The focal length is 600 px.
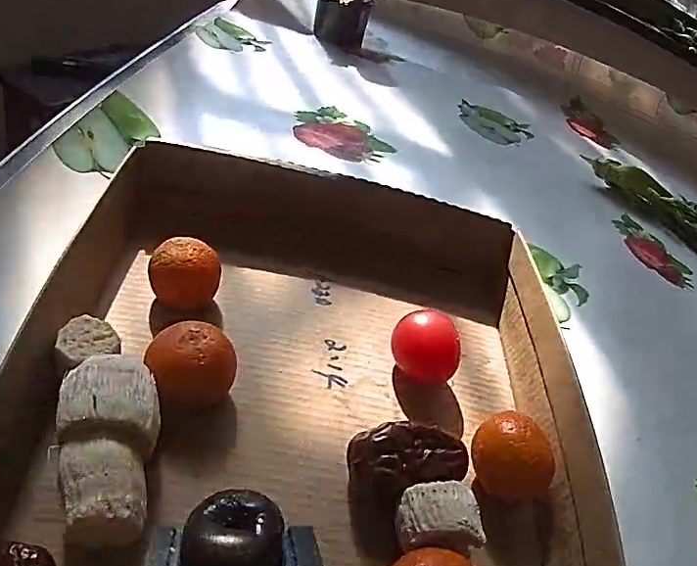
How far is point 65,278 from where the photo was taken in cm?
21.2

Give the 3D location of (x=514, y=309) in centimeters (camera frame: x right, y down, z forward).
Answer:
(8.4, 1.1, 29.7)

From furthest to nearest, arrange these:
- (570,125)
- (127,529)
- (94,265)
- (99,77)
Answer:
(99,77), (570,125), (94,265), (127,529)

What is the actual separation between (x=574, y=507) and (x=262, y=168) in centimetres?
20.9

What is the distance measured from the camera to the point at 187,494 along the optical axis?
0.19 m

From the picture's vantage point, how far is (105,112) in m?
0.33

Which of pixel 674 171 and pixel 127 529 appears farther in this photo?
pixel 674 171

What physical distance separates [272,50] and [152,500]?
0.48 metres

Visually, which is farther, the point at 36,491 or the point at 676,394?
the point at 676,394

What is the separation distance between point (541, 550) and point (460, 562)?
6.3 centimetres

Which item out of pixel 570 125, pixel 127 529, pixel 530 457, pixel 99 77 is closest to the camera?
pixel 127 529

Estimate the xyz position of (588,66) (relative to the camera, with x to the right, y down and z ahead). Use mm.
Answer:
(304, -274, 674)

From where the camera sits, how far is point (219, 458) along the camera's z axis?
0.20m

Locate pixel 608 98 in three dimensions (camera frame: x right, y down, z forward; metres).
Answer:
(0.327, -0.236, 0.677)

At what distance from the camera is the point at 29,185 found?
0.856 ft

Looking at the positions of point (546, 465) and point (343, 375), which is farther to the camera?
point (343, 375)

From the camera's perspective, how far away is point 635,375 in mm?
317

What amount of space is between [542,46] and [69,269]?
2.121ft

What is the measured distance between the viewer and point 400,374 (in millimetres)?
258

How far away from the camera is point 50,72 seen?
1.06m

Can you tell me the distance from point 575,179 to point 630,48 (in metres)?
0.95

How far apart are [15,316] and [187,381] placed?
0.283 feet

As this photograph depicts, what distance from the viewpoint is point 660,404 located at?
304 millimetres
